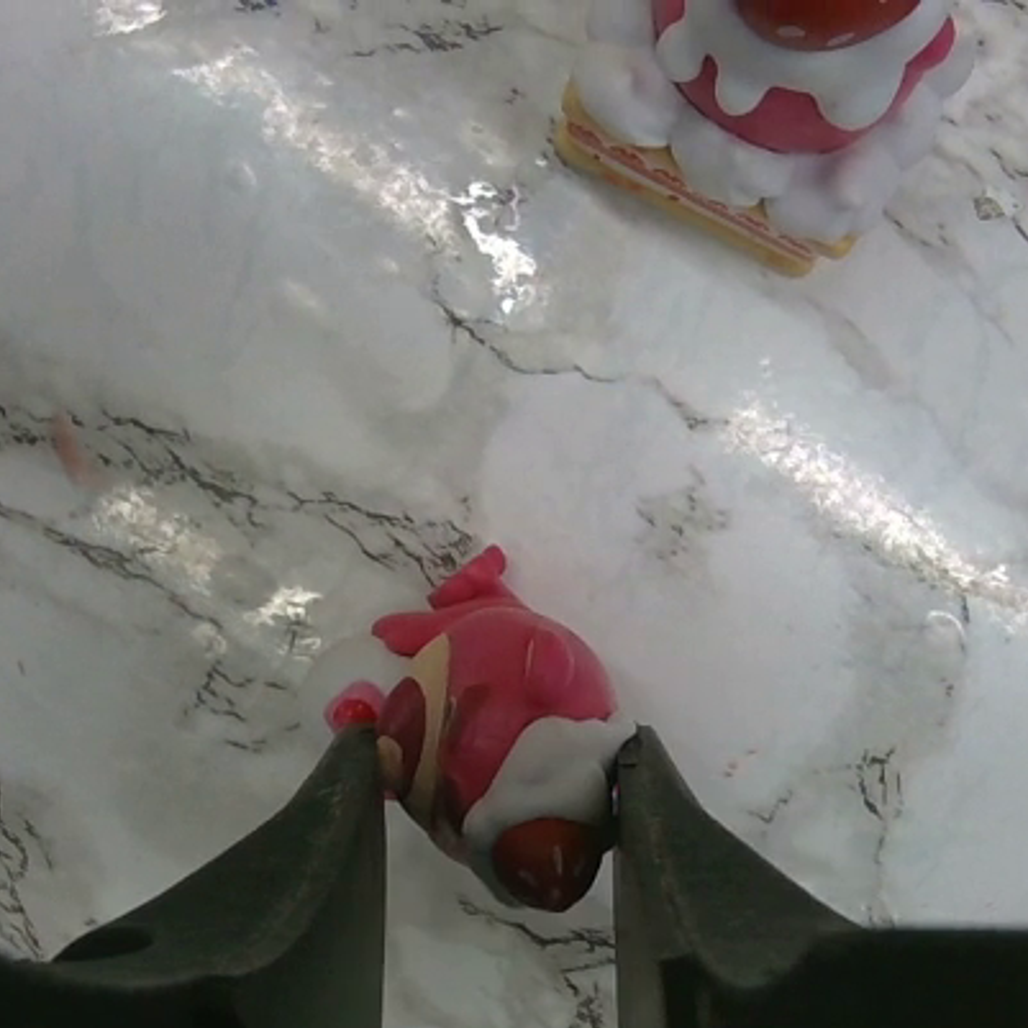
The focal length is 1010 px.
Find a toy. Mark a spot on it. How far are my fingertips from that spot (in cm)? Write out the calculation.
Where the fingertips would meet: pixel (509, 754), depth ≈ 14.9 cm
Toy: pixel (767, 121), depth ≈ 12.7 cm
Forward = object depth − fingertip depth = 12.7 − 14.9 = -2.2 cm
Right of the fingertips ≈ 3.4 cm
Down from the fingertips ≈ -8.3 cm
Distance = √(forward² + right² + down²) = √((-2.2)² + 3.4² + (-8.3)²) = 9.2 cm
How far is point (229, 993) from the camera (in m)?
0.070
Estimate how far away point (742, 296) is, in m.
0.171
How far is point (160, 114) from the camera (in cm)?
16.4
